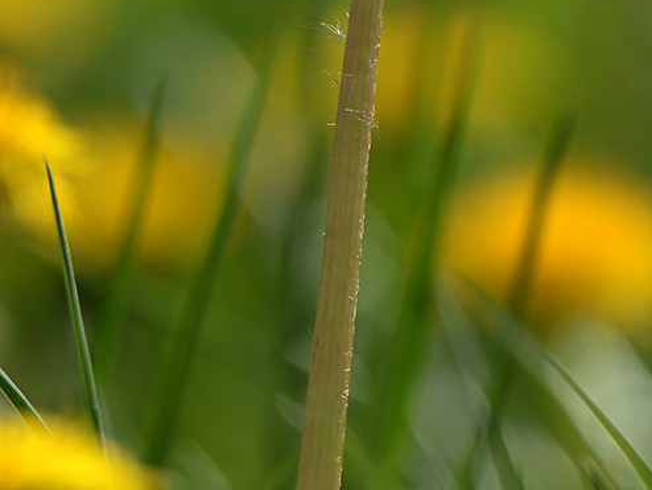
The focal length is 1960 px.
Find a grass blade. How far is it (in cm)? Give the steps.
Location: (201, 295)
Endpoints: (151, 464), (264, 70)
Apparent size = sqrt((264 - 151)^2 + (464 - 70)^2) = 410 px
Physical size ≈ 5.8 cm
Depth = focal length * physical size / apparent size = 1960 * 5.8 / 410 = 27.7 cm
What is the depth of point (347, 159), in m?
0.203
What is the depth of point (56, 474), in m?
0.238
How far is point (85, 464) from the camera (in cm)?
23.9
